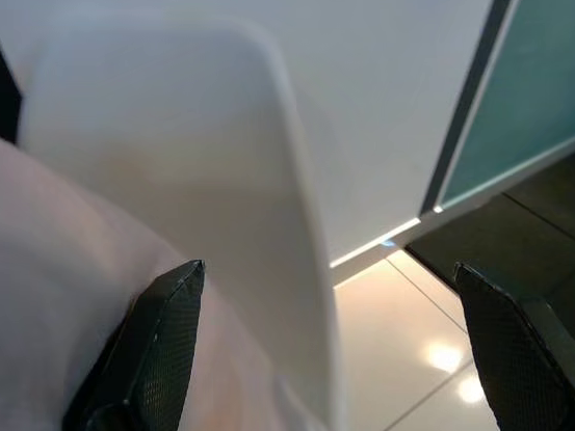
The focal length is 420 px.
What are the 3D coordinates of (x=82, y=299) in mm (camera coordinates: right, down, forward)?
(-37, 15, 76)

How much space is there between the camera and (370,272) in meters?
1.156

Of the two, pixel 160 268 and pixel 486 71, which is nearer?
pixel 160 268

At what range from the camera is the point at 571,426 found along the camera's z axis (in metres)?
0.065

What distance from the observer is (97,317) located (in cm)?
7.6

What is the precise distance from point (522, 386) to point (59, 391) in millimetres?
80

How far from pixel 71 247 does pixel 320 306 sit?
422 millimetres

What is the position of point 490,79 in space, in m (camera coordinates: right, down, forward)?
(0.508, -0.341, 1.042)

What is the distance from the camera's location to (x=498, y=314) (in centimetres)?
8.6

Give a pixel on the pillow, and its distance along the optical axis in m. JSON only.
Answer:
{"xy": [47, 319], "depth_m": 0.069}

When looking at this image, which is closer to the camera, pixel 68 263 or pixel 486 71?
pixel 68 263

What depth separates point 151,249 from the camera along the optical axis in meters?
0.109

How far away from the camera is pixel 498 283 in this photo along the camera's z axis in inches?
3.55

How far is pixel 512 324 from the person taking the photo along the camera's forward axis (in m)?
0.081

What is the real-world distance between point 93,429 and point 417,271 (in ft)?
3.827

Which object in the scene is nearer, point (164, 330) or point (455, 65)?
point (164, 330)

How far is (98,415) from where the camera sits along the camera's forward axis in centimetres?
6.1
